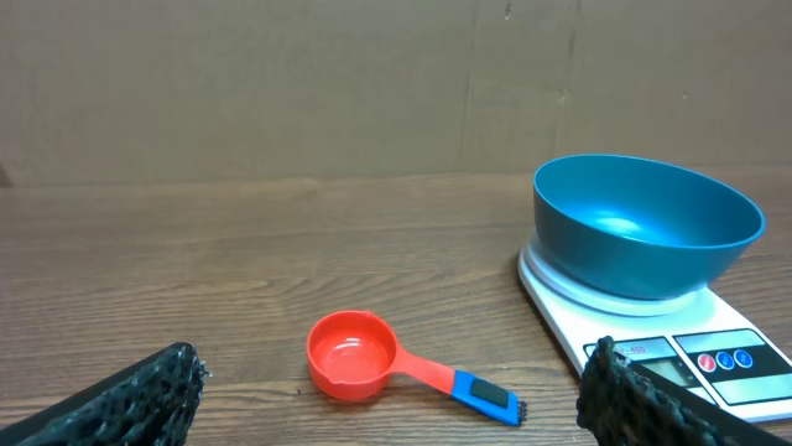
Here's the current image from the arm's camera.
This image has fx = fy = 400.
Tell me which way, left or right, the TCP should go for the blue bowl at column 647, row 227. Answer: right
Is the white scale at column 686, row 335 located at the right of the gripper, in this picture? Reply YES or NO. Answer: YES
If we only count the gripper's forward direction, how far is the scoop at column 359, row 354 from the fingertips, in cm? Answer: 15.3
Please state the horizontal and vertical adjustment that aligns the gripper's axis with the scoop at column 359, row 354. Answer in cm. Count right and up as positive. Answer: -2.7, -14.5
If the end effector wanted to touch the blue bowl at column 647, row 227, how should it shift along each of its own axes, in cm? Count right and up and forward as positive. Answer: 24.4, -10.2, 27.8
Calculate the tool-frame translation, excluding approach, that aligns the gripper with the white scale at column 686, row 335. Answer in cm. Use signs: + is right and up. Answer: 21.9, -13.6
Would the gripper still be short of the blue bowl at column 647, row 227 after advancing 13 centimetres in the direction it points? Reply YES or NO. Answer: YES
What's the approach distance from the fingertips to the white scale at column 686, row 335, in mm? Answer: 164
